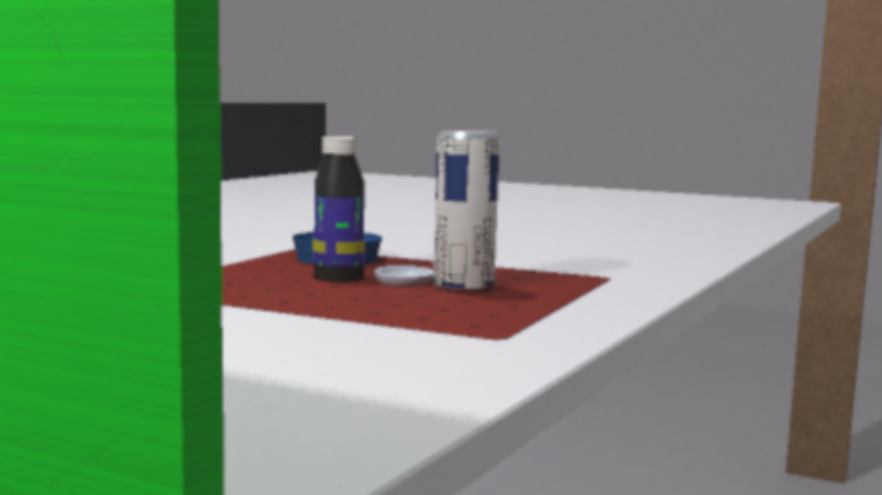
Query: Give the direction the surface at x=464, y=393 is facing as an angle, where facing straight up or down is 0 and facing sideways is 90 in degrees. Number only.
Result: 0
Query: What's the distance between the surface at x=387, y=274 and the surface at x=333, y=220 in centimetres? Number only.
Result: 6.7
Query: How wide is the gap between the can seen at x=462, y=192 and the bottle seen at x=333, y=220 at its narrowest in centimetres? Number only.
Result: 6.7
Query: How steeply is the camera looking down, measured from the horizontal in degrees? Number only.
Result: 8
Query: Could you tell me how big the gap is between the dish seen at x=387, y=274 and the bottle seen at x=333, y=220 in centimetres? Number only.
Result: 1.1
